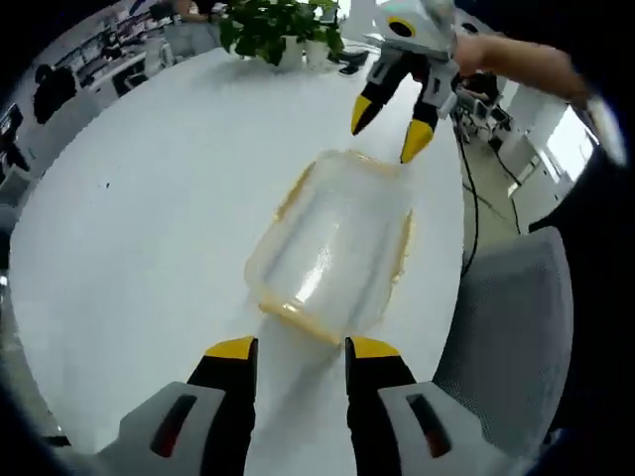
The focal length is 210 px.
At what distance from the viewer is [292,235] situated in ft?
0.794

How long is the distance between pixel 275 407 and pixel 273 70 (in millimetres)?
766

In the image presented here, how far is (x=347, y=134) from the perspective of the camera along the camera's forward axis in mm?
349

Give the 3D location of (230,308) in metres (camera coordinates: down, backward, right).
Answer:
(0.069, -0.195, -0.082)

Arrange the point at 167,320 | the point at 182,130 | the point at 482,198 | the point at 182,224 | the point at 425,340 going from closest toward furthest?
the point at 167,320
the point at 425,340
the point at 182,224
the point at 182,130
the point at 482,198

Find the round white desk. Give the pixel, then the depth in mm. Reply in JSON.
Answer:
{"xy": [149, 198], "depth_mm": 240}

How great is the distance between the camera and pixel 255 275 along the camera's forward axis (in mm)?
215

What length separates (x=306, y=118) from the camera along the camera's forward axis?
35.8 centimetres

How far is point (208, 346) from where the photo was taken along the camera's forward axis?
173 millimetres

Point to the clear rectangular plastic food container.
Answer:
(332, 245)

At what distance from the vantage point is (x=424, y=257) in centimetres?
25.5

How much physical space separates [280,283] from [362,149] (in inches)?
10.43

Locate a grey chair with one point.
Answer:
(506, 316)

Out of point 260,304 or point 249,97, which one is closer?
point 260,304

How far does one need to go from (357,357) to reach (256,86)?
1.902 feet

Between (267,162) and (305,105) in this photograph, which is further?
(305,105)

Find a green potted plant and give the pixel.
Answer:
(278, 27)

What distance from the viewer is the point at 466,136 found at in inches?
79.58

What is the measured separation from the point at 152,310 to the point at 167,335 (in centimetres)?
3.4

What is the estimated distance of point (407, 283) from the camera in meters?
0.235

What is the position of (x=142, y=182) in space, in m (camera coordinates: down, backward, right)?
(-0.094, -0.251, -0.276)
